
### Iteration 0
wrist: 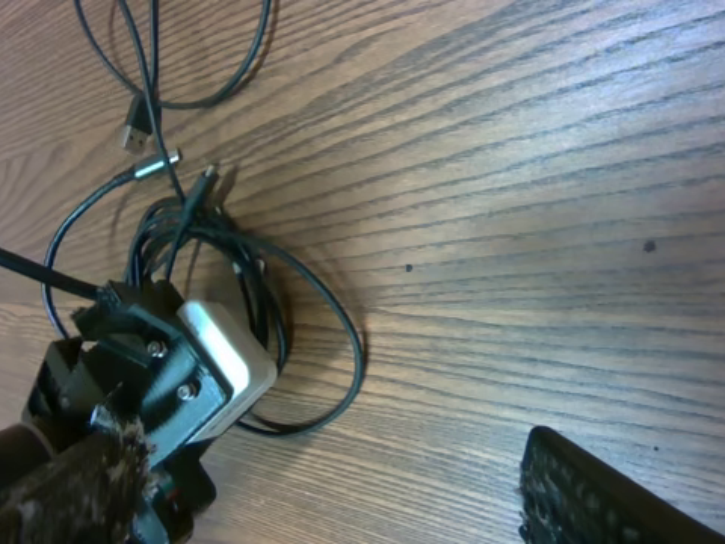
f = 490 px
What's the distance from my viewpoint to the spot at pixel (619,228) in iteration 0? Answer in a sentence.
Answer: The range from the camera to the spot at pixel (619,228) in iteration 0 is 0.178 m.
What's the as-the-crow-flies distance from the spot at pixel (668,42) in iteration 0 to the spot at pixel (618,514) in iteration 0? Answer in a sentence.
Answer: A string stretched from the spot at pixel (668,42) in iteration 0 to the spot at pixel (618,514) in iteration 0 would measure 0.153 m.

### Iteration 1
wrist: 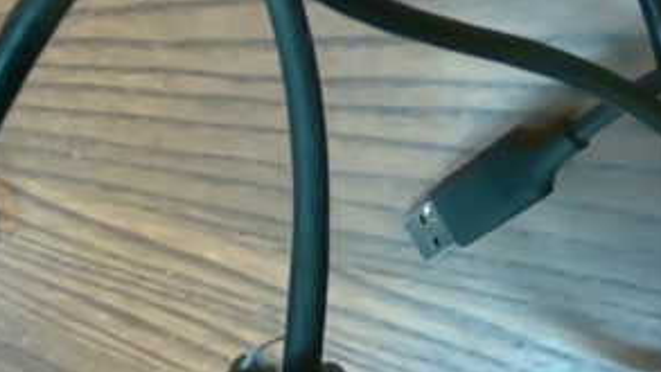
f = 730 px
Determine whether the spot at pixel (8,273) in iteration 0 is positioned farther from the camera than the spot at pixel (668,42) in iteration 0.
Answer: Yes.
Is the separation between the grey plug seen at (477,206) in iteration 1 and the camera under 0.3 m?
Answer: Yes.
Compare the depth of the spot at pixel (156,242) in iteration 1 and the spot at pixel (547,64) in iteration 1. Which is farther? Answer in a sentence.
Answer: Of the two, the spot at pixel (156,242) in iteration 1 and the spot at pixel (547,64) in iteration 1, the farther is the spot at pixel (156,242) in iteration 1.
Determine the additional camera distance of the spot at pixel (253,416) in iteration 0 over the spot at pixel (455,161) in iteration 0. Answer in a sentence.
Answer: The distance from the camera to the spot at pixel (253,416) in iteration 0 exceeds that to the spot at pixel (455,161) in iteration 0 by 0.099 m.
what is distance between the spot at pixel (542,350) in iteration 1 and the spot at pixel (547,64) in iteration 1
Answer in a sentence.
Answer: The direct distance between the spot at pixel (542,350) in iteration 1 and the spot at pixel (547,64) in iteration 1 works out to 0.075 m.
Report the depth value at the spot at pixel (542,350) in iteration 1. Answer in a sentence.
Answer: The spot at pixel (542,350) in iteration 1 sits 0.174 m from the camera.
